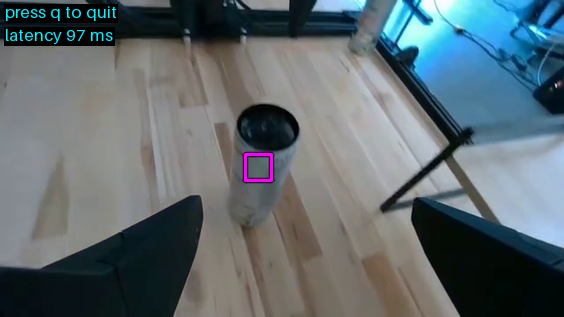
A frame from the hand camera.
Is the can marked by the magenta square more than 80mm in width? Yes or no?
No.
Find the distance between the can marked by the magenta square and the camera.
248mm.
